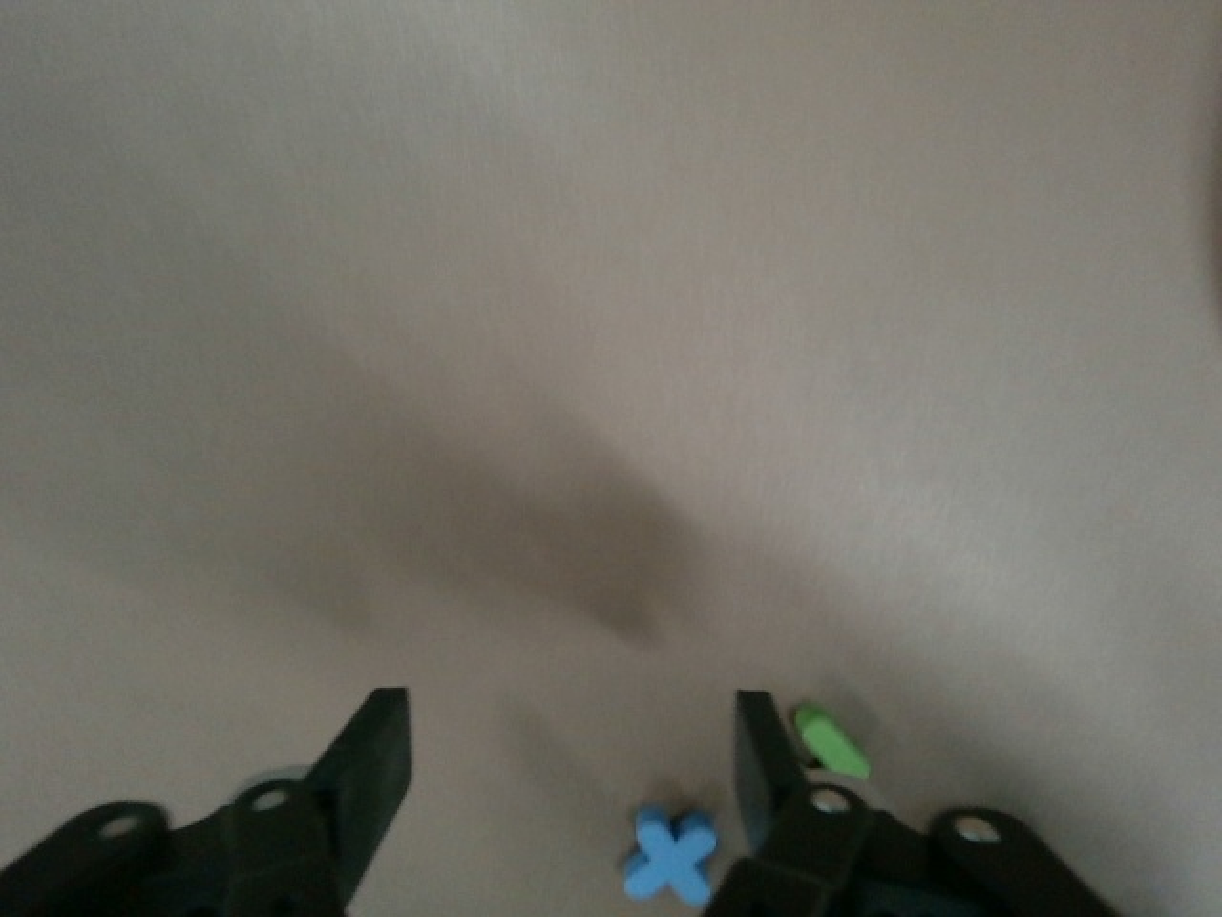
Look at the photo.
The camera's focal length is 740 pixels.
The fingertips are 3.7 cm off the table.
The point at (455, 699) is 0.0 cm above the table.
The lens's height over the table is 18.6 cm.
